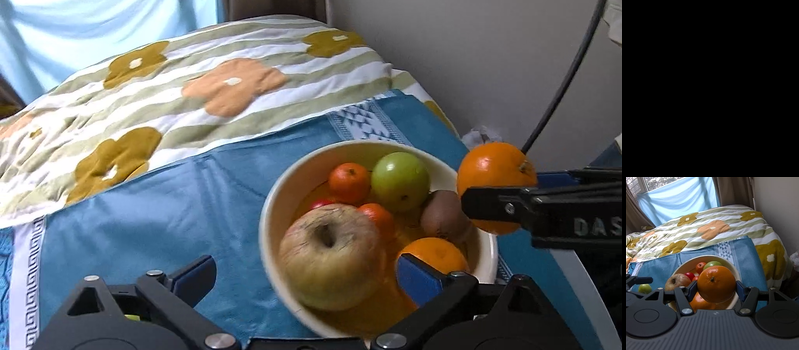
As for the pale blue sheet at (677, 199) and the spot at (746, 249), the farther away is the pale blue sheet at (677, 199).
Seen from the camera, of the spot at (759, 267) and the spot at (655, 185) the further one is the spot at (655, 185).
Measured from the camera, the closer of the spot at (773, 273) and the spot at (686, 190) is the spot at (773, 273).
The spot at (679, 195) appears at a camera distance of 121 cm.
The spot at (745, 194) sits 109 cm from the camera.
